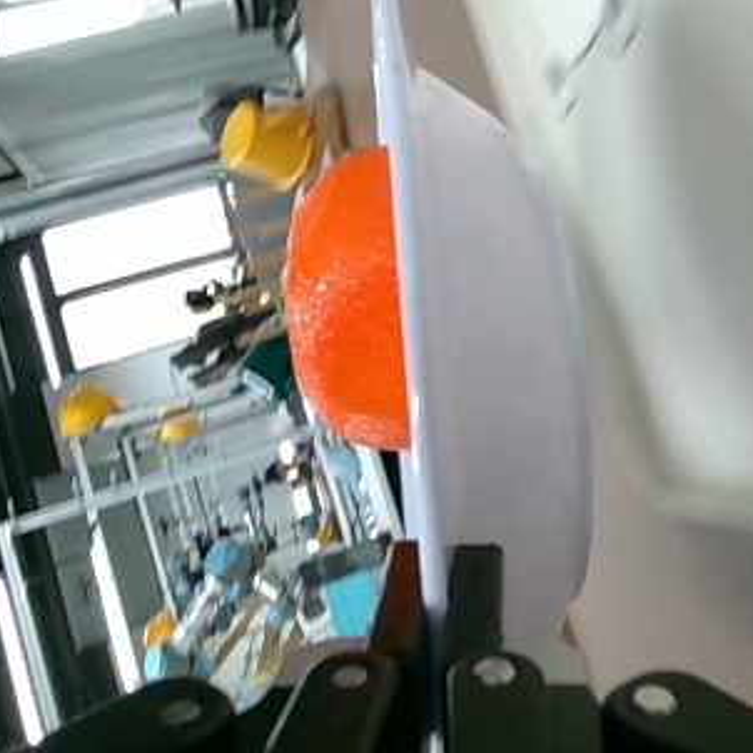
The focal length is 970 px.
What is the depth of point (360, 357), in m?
0.207
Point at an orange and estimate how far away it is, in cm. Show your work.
Location: (342, 292)
Edge pixels: (331, 164), (352, 439)
Span in the image = √((352 - 331)² + (439 - 164)²) = 276 px
True span ≈ 6.3 cm
Depth = focal length · true span / span in the image = 970 · 6.3 / 276 = 22.1 cm
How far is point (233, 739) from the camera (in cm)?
11.0
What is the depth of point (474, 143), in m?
0.189
